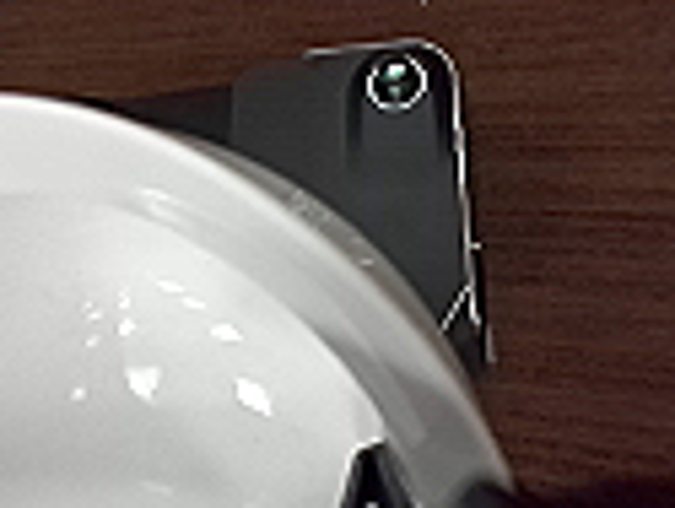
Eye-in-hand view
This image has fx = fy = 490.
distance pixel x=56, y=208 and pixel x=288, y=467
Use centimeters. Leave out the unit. 10.7
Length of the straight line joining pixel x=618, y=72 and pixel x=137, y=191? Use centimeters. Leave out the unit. 72.8
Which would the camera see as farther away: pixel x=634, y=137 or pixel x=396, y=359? pixel x=634, y=137
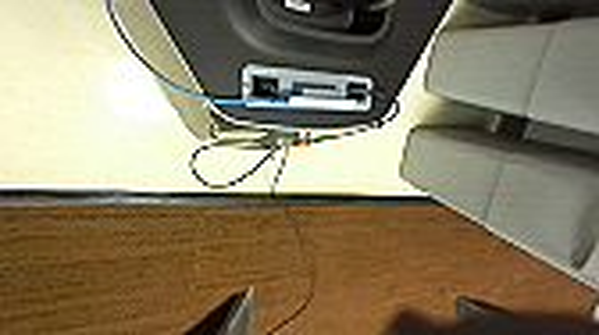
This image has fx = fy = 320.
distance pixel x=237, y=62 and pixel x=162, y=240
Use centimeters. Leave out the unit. 58.1
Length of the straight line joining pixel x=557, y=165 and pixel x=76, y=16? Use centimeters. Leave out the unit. 105.3
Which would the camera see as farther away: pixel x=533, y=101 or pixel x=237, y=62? pixel x=533, y=101
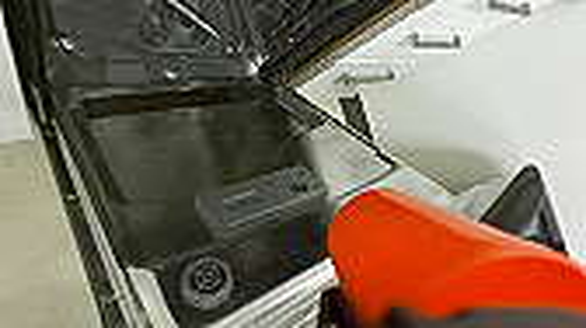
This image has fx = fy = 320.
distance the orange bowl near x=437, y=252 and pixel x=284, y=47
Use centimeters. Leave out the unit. 87.1
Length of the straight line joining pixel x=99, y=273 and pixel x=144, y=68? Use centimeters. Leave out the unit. 61.1
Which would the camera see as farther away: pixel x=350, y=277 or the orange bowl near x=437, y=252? pixel x=350, y=277
